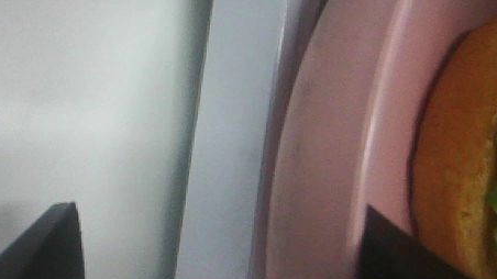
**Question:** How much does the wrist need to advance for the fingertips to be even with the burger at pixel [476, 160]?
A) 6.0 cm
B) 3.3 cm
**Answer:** A

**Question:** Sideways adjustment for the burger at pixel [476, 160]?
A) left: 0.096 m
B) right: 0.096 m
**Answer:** B

